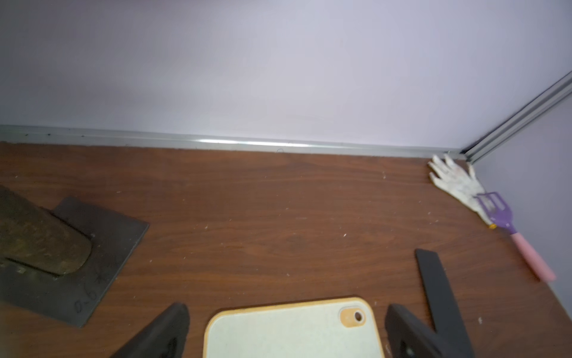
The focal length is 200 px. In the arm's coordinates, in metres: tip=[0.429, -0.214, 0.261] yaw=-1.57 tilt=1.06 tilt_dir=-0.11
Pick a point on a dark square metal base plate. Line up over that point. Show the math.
Dark square metal base plate: at (64, 297)
Spot straight below the gripper: (255, 321)
Gap right in the picture ≈ -0.255 m
Gap up in the picture ≈ 0.026 m
Picture right, in the arm's axes = (cos(yaw), sin(yaw)) = (cos(-1.57), sin(-1.57)) = (0.001, -1.000)
Picture up, in the arm's axes = (-sin(yaw), cos(yaw)) = (1.000, 0.001)
Move = gap right × picture right + gap up × picture up = -0.255 × (0.001, -1.000) + 0.026 × (1.000, 0.001) = (0.026, 0.255) m
Goal = tip + move = (0.429, -0.214) + (0.026, 0.255) = (0.455, 0.041) m
Distance to move = √(0.026² + 0.255²) = 0.256 m
Lined up before the move (within 0.02 m)? 0.256 ≥ 0.02, so no
